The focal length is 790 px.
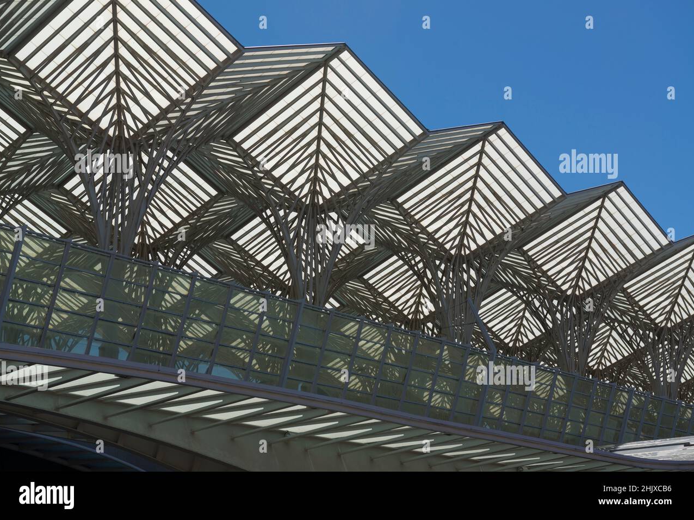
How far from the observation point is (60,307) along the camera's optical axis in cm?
1554

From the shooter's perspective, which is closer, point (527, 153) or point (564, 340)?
point (527, 153)

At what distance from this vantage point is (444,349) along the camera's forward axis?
2312cm

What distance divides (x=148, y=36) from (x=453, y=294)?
19126mm

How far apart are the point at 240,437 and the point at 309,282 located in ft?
38.7

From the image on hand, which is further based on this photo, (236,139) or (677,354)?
(677,354)

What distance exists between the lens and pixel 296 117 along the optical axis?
31.5 metres

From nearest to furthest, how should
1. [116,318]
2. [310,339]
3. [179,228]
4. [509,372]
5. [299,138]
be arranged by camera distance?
1. [116,318]
2. [310,339]
3. [509,372]
4. [299,138]
5. [179,228]

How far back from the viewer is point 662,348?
50.0 metres

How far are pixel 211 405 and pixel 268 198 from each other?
1421cm

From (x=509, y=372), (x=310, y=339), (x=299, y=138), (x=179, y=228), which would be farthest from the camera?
(x=179, y=228)

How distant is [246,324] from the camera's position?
62.2 ft

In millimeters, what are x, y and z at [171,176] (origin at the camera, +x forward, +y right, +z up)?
(37670, -8334, 3953)

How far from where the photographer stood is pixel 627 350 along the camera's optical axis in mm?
66486

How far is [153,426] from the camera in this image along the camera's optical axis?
1983cm

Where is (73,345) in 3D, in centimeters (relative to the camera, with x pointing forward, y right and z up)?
(1552, -536, -167)

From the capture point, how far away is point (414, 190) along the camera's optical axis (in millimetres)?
37007

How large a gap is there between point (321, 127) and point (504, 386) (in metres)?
13.3

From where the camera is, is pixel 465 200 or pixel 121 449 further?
pixel 465 200

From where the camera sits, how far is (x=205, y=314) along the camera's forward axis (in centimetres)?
1824

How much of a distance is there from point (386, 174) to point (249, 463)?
1536cm

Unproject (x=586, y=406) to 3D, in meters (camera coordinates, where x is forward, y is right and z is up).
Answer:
(27.49, 8.30, -5.09)

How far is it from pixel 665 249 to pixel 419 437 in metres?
26.1
